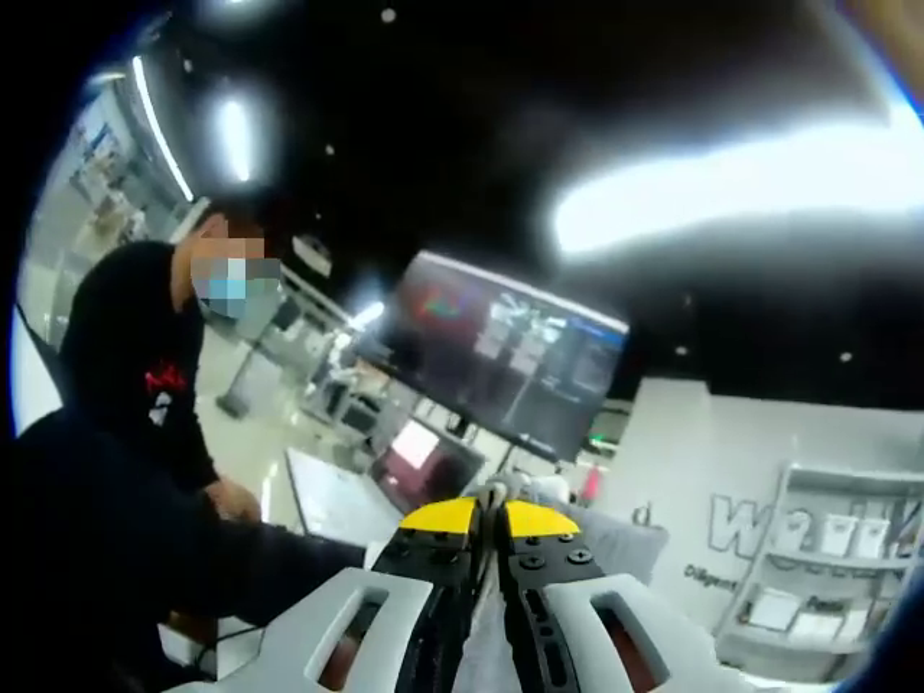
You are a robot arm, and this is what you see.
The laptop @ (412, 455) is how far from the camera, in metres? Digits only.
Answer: 0.724
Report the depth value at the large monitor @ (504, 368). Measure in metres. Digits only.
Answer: 0.672
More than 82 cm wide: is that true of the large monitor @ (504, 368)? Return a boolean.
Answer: false
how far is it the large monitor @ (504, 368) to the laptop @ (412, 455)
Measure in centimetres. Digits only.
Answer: 31.7
